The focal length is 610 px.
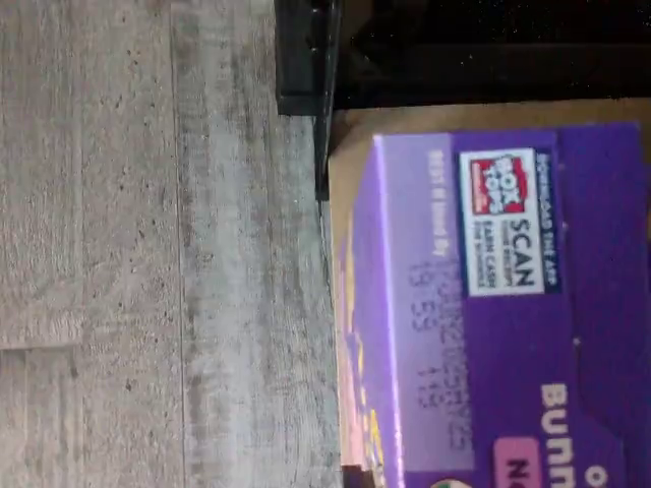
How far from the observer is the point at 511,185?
10.4 cm

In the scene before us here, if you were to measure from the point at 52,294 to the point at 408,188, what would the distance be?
0.318m

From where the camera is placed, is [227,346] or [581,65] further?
[227,346]

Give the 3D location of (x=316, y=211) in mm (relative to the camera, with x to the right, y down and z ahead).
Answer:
(-11, -27, 381)

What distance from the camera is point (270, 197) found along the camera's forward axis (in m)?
0.380

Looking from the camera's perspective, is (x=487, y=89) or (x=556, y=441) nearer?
(x=556, y=441)

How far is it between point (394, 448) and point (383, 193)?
0.140 ft

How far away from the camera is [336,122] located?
312 mm

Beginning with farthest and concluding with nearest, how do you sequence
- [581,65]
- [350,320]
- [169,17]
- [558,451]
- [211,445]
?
[169,17] > [211,445] > [581,65] > [350,320] > [558,451]

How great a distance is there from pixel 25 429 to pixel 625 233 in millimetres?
353

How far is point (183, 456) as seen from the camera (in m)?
0.358

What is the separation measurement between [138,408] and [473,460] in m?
0.299

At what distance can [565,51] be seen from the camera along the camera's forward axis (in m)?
0.266

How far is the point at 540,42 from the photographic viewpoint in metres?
0.264

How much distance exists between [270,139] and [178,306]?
0.117m

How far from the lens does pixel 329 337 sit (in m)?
0.373

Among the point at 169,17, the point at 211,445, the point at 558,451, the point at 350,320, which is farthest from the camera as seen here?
the point at 169,17

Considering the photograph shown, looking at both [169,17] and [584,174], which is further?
[169,17]

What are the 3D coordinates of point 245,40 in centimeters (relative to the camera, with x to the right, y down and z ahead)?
(-5.6, -13.6, 39.0)

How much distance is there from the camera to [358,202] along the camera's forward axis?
144mm

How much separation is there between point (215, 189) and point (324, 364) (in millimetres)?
127

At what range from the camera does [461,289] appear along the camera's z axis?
102 mm

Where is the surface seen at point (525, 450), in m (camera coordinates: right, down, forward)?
(0.031, 0.032, 0.100)
